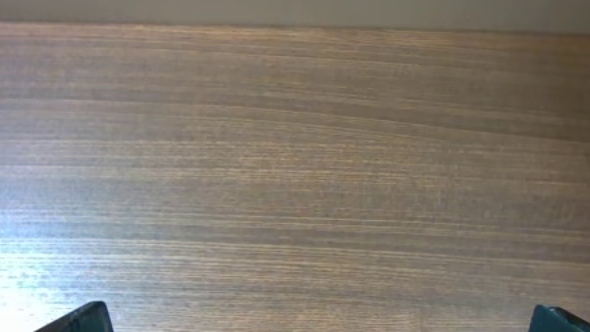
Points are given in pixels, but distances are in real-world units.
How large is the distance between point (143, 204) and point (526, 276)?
32.1cm

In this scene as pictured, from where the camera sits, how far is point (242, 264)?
1.139ft

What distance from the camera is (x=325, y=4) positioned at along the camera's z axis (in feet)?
1.422

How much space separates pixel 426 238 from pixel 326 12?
24.8 cm

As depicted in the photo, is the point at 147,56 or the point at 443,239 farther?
the point at 147,56

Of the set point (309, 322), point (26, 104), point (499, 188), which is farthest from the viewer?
point (26, 104)

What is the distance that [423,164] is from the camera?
1.258 ft

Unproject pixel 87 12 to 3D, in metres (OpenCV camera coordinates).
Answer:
(-0.209, -0.156, 0.455)

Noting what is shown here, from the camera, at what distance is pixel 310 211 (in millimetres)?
366

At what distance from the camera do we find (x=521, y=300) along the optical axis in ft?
1.073

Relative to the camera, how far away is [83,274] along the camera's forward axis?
1.142 ft

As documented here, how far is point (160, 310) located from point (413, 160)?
0.793ft

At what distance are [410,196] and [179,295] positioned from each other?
20.4 cm

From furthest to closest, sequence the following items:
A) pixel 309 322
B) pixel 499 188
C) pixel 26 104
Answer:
pixel 26 104, pixel 499 188, pixel 309 322

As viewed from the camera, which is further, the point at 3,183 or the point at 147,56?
the point at 147,56

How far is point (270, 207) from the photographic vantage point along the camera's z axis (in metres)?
0.368

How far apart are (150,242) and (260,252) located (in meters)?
0.090

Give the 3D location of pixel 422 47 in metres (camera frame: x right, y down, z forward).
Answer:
(0.134, -0.125, 0.445)

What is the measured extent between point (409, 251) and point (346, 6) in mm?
251

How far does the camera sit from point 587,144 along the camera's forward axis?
1.278 feet

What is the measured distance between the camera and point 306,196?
1.221 ft

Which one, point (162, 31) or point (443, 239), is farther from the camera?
point (162, 31)

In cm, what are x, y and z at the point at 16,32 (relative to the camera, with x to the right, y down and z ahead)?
(-28.1, -13.6, 46.1)
